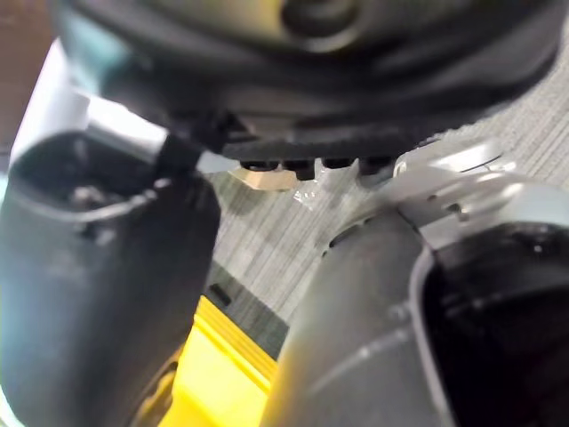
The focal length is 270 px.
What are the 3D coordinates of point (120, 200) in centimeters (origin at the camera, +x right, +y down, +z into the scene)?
(-2.8, -0.3, 4.5)

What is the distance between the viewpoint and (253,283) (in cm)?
76.0

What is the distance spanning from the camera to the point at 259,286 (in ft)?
2.48

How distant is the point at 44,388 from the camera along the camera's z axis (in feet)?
0.15

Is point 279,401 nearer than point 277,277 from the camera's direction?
Yes

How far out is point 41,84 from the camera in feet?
0.53

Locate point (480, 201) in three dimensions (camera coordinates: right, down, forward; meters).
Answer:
(0.064, -0.007, 0.093)

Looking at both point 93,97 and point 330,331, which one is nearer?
point 93,97

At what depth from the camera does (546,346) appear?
58 mm

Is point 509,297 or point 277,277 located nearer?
point 509,297

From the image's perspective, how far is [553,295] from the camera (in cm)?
6.3

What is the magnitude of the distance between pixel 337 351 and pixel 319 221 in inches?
24.24

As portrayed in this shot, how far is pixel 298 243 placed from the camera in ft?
2.31

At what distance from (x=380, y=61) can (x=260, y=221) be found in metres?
0.69

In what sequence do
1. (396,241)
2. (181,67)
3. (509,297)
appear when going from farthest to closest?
(396,241), (509,297), (181,67)

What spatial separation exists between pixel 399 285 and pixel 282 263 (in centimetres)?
66.0

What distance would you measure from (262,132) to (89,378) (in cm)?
5.3

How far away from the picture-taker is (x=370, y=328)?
68 millimetres

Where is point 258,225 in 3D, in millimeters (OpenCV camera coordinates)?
(-90, 14, 731)

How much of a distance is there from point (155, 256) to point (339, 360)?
0.05 metres

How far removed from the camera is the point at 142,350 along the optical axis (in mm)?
53

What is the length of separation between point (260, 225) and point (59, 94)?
22.61 inches

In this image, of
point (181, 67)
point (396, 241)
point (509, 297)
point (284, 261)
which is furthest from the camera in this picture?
point (284, 261)
